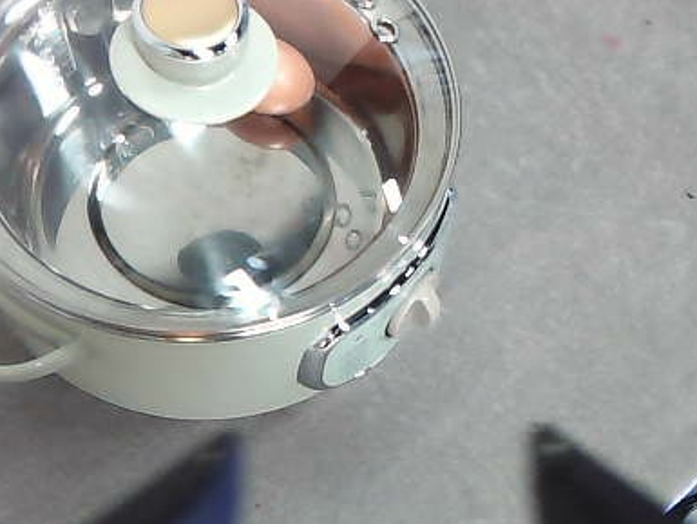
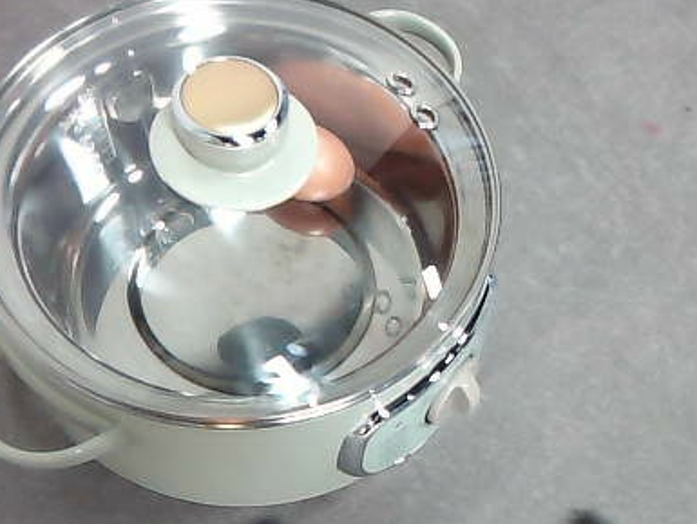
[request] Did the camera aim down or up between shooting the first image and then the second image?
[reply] up
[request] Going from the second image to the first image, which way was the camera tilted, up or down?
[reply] down
